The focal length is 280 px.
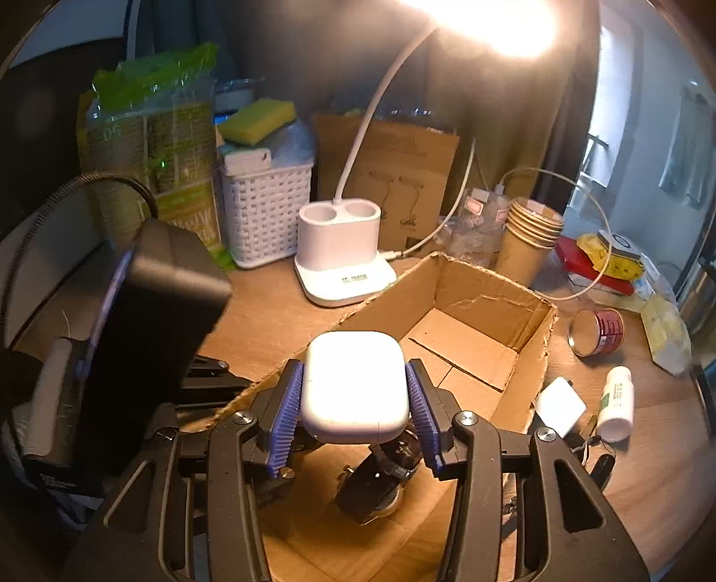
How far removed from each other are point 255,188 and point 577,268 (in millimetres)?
471

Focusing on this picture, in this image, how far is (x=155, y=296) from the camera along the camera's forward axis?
0.162 feet

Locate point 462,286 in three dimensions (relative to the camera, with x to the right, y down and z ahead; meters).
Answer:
(0.105, -0.005, 0.252)

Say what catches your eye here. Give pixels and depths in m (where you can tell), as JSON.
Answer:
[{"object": "small red tin", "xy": [600, 331]}, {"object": "open cardboard box", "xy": [528, 358], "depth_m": 0.192}, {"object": "white earbud case", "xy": [355, 387], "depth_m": 0.102}, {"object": "wristwatch", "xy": [376, 474], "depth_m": 0.107}]

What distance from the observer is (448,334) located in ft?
0.842

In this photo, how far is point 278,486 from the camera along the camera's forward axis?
0.094 meters

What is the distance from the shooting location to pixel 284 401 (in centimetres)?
8.7

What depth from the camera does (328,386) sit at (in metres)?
0.102

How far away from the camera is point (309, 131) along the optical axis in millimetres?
301

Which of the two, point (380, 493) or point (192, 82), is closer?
point (380, 493)

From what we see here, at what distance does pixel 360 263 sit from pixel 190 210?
7.78 inches

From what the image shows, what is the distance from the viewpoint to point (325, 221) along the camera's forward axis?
29.8 centimetres

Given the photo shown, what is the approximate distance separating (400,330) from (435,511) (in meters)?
0.156

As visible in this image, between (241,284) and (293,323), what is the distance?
3.44 inches

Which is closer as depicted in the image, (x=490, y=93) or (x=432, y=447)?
(x=432, y=447)

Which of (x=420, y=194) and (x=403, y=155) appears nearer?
(x=403, y=155)

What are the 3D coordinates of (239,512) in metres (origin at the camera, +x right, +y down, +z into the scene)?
(-0.024, 0.047, 0.041)

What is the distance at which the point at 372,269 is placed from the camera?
0.314 m
